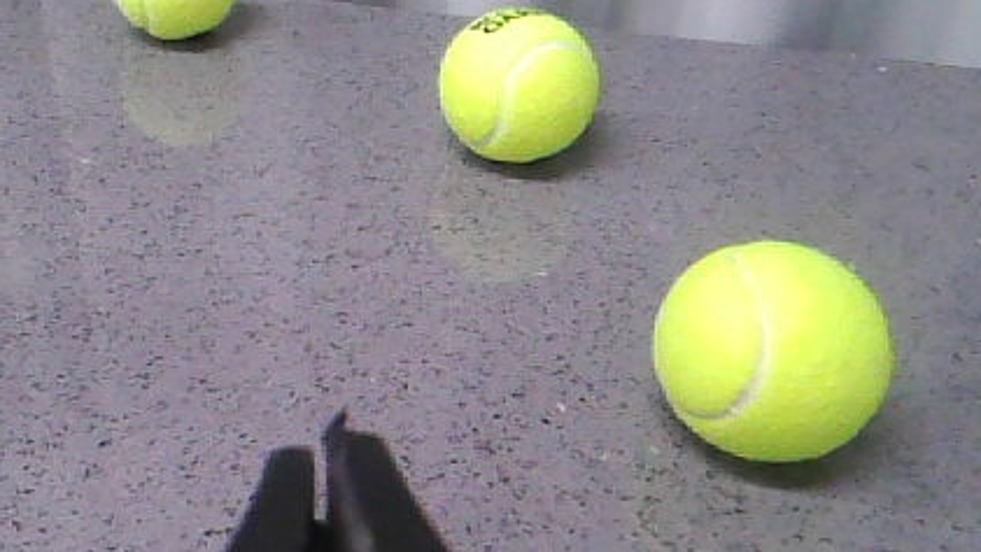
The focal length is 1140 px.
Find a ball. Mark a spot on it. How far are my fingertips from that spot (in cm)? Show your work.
Where the fingertips would meet: pixel (330, 525), depth ≈ 11.7 cm
Ball: pixel (772, 345), depth ≈ 32.3 cm
Ahead = object depth - fingertip depth = 32.3 - 11.7 = 20.6 cm
Right of the fingertips ≈ 12.6 cm
Down from the fingertips ≈ 0.5 cm
Distance = √(ahead² + right² + down²) = √(20.6² + 12.6² + 0.5²) = 24.2 cm
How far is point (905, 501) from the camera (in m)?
0.34
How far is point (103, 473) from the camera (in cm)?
34.5
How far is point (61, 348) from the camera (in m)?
0.39
